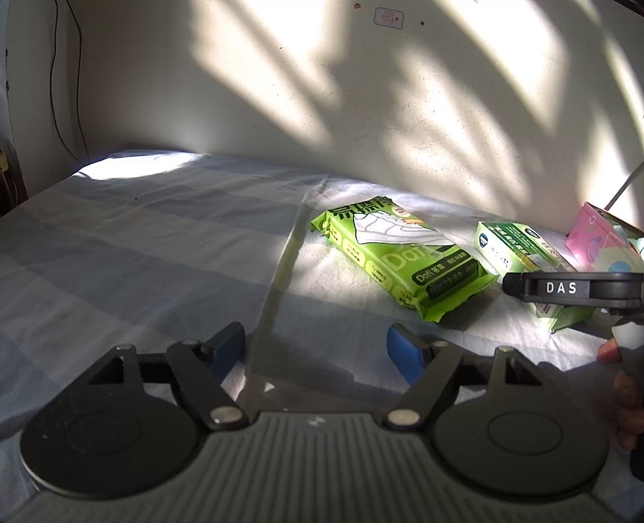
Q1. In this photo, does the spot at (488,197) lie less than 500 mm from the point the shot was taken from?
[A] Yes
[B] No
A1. [A] Yes

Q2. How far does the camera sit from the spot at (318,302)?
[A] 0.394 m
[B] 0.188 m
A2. [B] 0.188 m

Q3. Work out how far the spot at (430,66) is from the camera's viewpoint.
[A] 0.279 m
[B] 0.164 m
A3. [A] 0.279 m

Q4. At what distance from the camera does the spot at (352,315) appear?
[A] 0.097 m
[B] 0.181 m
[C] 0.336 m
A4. [B] 0.181 m

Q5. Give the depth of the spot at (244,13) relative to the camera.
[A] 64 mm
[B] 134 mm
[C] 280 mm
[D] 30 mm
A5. [C] 280 mm

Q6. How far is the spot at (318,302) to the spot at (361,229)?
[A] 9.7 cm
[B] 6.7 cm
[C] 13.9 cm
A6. [B] 6.7 cm

